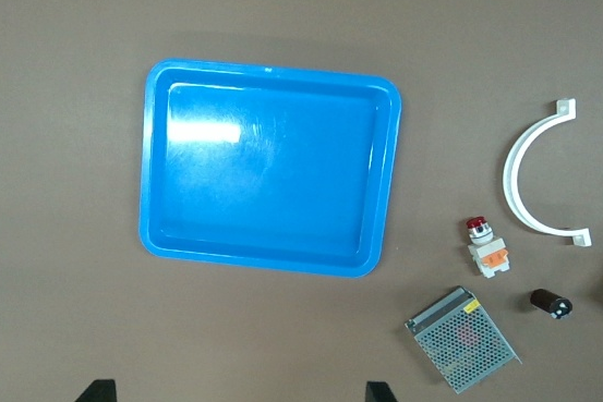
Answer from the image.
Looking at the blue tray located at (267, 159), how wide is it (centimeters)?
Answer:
32.9cm.
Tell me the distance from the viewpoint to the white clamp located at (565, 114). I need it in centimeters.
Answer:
54.0cm.
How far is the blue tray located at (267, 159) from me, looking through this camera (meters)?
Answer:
0.585m.
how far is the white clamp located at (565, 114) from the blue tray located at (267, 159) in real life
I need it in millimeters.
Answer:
390mm.
